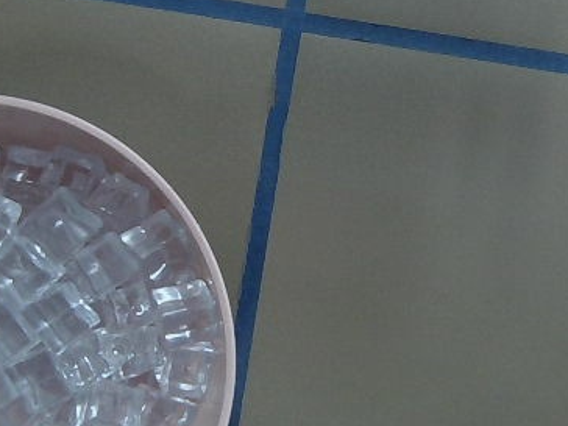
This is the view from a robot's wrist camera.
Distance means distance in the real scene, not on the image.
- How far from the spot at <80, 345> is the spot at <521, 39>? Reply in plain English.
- Straight line: 0.261m.
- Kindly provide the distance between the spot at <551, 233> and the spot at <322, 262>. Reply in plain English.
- Approximately 0.119m.
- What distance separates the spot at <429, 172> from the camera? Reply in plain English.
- Its depth is about 0.368m.
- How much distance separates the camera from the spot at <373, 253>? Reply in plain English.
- 0.368m, roughly.
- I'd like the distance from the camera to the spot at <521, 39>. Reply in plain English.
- Looks like 0.368m.
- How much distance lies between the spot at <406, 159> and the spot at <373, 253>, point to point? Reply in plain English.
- 0.051m or so.
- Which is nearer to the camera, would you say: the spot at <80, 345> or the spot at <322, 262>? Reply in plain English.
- The spot at <80, 345> sits closer.
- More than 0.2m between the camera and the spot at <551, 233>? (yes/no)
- Yes.
